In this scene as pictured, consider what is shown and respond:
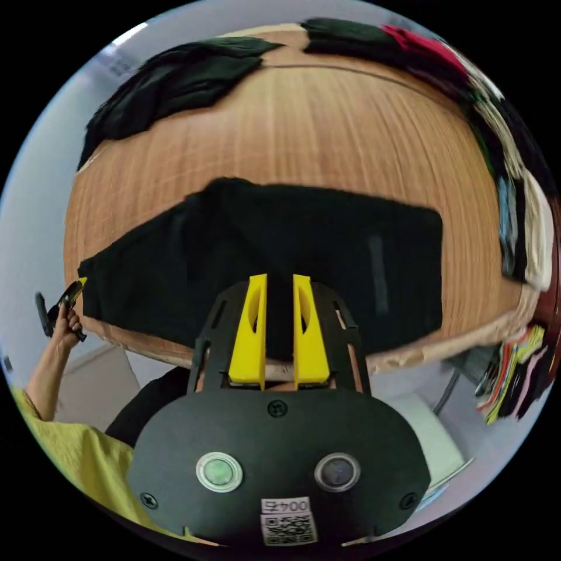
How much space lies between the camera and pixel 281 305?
289 mm

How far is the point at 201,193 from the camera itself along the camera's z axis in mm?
292

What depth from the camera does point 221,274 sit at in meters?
0.289

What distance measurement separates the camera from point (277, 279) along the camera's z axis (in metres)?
0.288

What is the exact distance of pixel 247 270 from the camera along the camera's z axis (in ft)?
0.943

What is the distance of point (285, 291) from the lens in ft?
0.941
